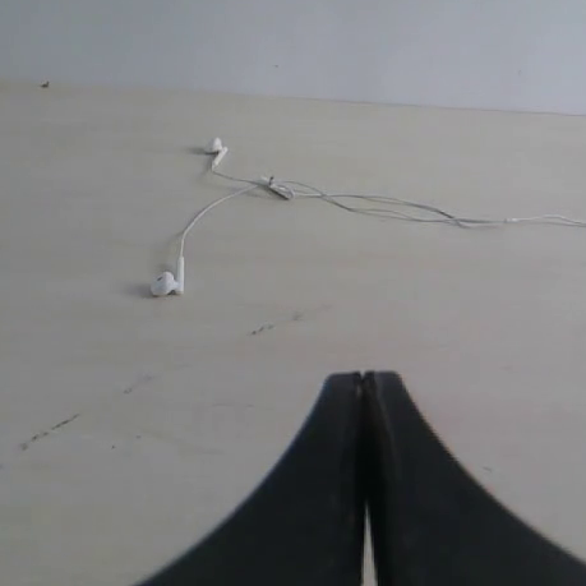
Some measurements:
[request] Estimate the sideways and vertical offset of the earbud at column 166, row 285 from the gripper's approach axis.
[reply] Left 0.123 metres, then down 0.090 metres
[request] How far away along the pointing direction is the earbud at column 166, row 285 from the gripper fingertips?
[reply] Approximately 0.269 metres
